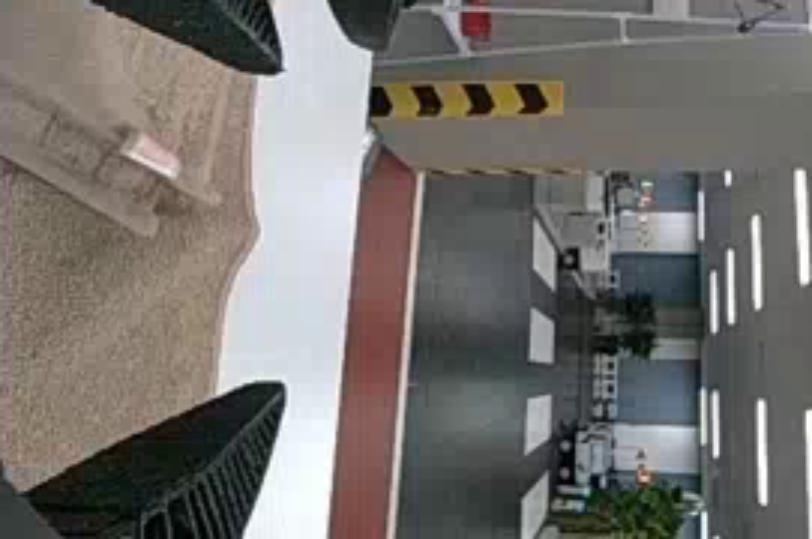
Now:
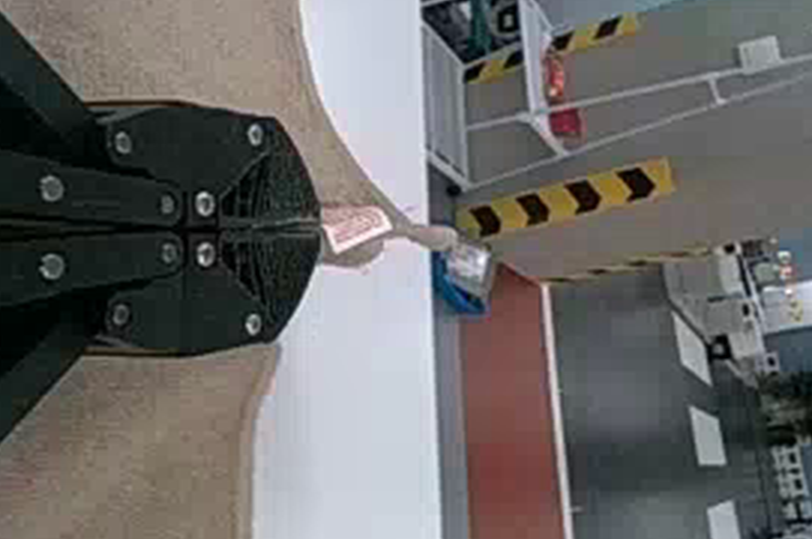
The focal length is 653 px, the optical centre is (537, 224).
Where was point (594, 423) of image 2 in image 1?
[442, 310]
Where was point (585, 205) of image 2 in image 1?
[478, 108]
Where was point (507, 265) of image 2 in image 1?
[390, 148]
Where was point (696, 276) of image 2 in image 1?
[564, 190]
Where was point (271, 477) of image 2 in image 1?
[231, 340]
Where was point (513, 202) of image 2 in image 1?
[408, 89]
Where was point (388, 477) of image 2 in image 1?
[307, 348]
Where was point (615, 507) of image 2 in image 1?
[447, 387]
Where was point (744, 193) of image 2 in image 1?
[626, 129]
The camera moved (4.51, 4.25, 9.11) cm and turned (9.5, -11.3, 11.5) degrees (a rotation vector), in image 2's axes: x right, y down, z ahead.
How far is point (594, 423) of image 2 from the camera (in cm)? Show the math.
Match in image 1: (442, 310)
Lens distortion: small
Without the rotation = (442, 310) rotated by (-9.5, 11.3, -11.5) degrees = (601, 427)
Shift in x = 601 - 594 = 7 px, too small to triangulate
Estimated depth ≈ 341.2 cm
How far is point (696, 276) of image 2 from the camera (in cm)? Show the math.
Match in image 1: (564, 190)
Lens distortion: small
Without the rotation = (564, 190) rotated by (-9.5, 11.3, -11.5) degrees = (699, 281)
Shift in y = 281 - 276 = 5 px, too small to triangulate
Estimated depth ≈ 675.1 cm
